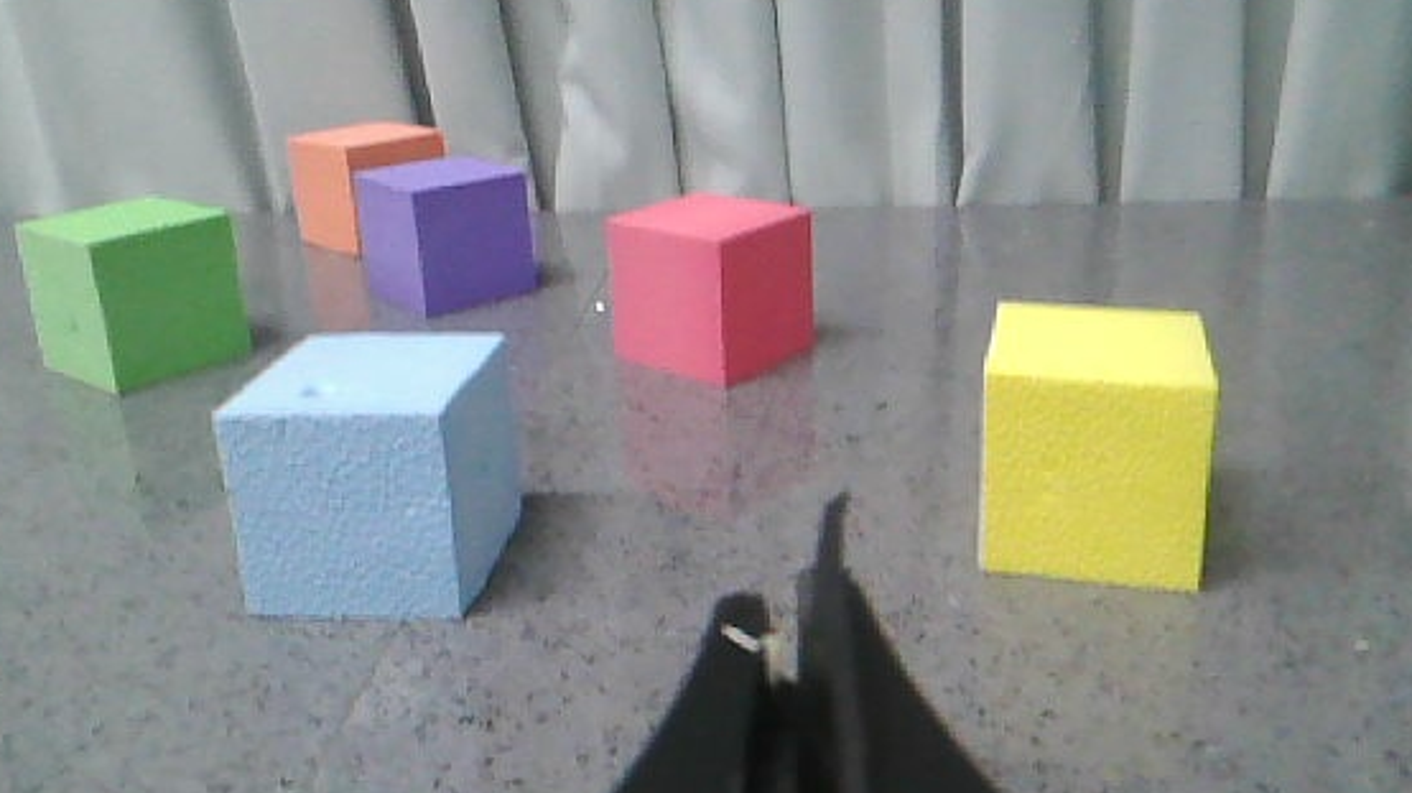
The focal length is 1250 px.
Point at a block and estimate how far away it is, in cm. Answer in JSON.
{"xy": [1102, 393], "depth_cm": 33.0}
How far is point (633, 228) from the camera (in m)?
0.50
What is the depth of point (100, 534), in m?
0.39
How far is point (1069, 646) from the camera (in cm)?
31.9
